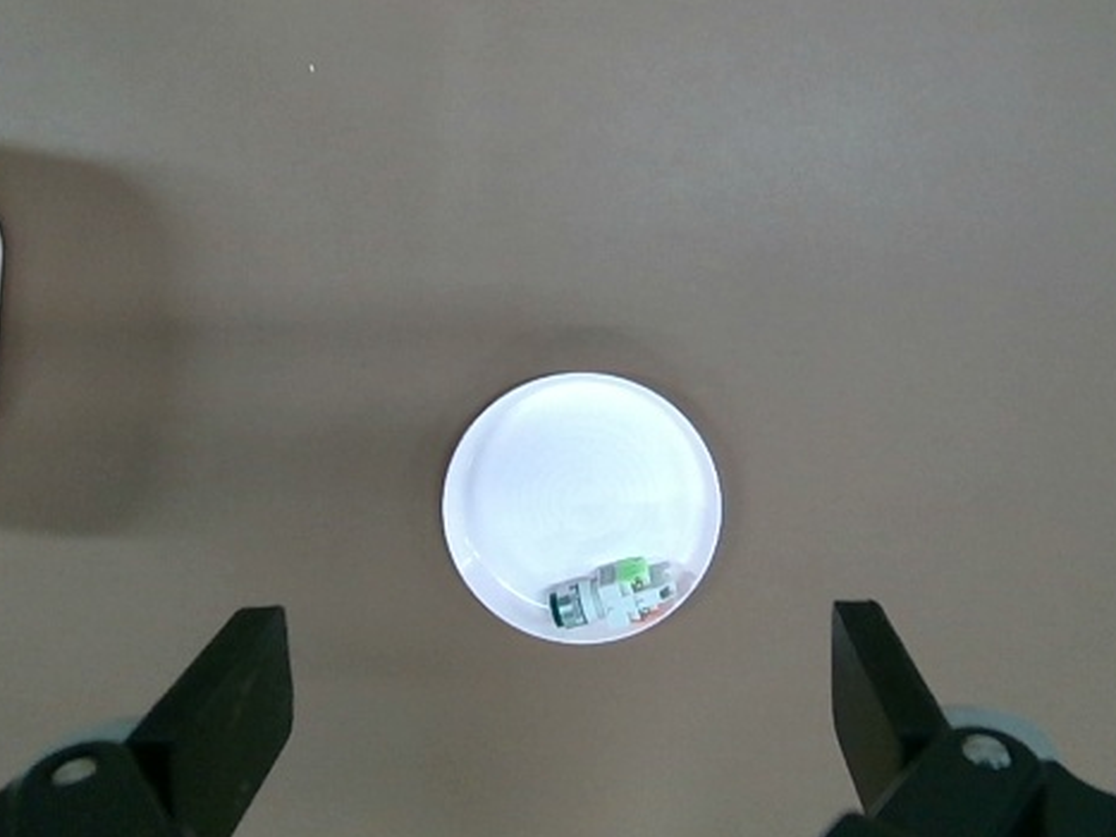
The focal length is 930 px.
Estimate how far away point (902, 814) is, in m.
0.093
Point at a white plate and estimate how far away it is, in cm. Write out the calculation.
Location: (581, 472)
Endpoints: (443, 508), (720, 508)
Size in pixels = 720 - 443 = 277 px
True size ≈ 18.5 cm
Depth = focal length * true size / size in pixels = 930 * 18.5 / 277 = 62.1 cm
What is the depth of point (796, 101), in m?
0.608
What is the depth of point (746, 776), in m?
0.645
